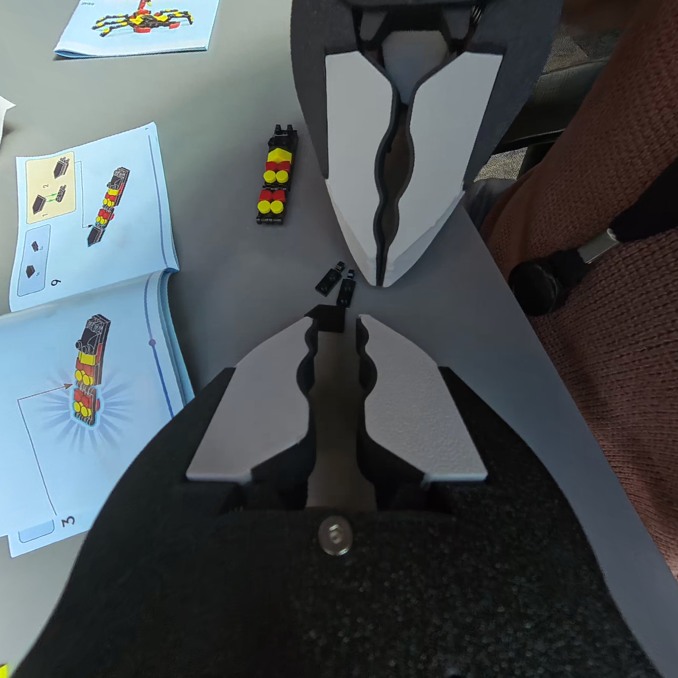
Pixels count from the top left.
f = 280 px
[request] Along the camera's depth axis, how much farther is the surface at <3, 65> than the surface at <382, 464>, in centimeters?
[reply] 18.1 cm
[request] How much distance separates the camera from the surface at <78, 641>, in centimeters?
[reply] 3.8 cm
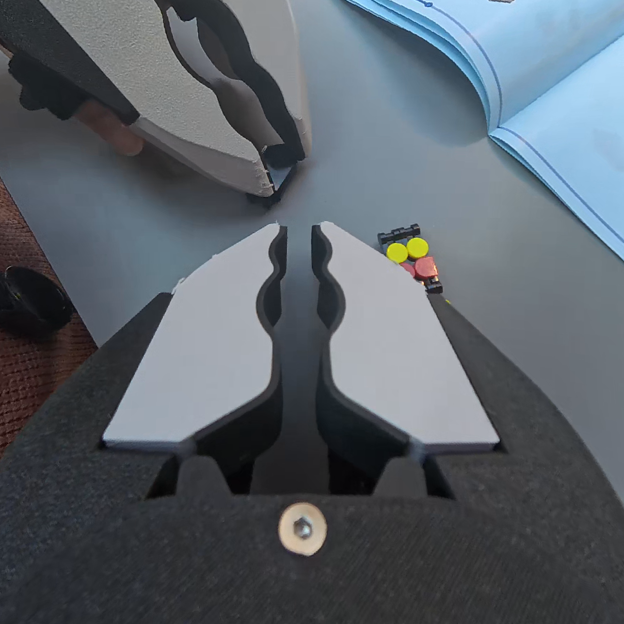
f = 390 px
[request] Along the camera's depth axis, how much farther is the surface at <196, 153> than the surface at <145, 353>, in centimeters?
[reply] 4.4 cm
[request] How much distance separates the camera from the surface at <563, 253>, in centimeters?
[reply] 15.5 cm
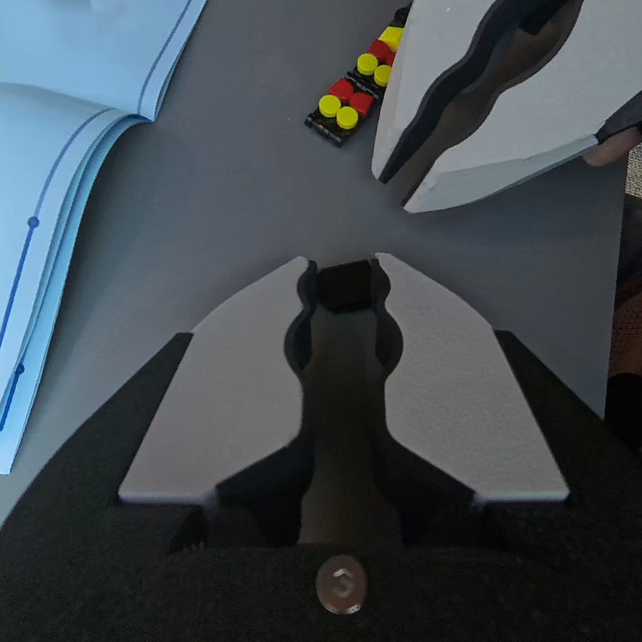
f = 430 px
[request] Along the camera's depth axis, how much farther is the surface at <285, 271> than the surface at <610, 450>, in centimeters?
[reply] 4.7 cm
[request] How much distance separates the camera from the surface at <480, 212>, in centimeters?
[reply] 15.6 cm
